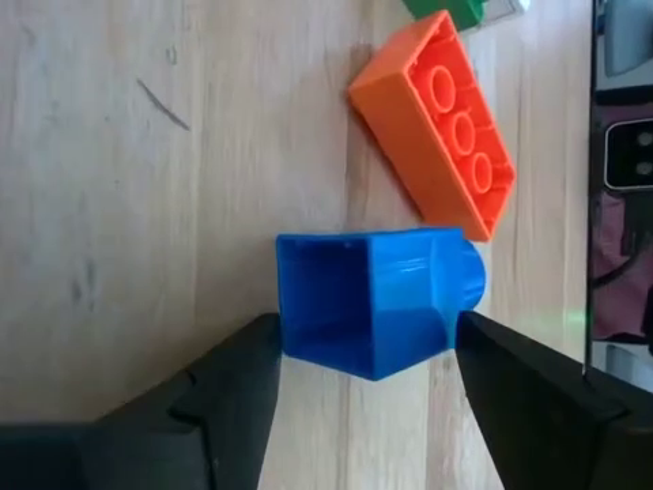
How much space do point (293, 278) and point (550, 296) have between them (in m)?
0.190

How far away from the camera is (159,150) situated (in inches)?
3.53

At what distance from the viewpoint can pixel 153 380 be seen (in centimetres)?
8.9

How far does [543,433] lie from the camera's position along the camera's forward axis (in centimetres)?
7.0

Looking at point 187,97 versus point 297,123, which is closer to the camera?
point 187,97

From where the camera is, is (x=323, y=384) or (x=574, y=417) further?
(x=323, y=384)

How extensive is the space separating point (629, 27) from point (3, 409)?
31.76 inches

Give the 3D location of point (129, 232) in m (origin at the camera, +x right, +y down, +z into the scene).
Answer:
(-0.038, -0.003, 0.086)

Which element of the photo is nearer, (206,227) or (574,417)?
(574,417)

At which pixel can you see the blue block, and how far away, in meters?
(378, 302), 0.093 meters

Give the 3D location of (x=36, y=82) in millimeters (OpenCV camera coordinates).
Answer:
(-50, -28, 75)

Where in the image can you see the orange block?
(433, 121)

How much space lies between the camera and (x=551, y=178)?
0.789 feet

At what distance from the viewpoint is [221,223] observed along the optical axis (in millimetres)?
100

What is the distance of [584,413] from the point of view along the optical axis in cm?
6.1

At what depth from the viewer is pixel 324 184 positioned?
4.80 inches

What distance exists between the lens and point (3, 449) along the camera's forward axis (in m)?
0.035

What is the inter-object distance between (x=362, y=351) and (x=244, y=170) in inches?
1.95

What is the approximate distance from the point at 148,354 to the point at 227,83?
62 millimetres
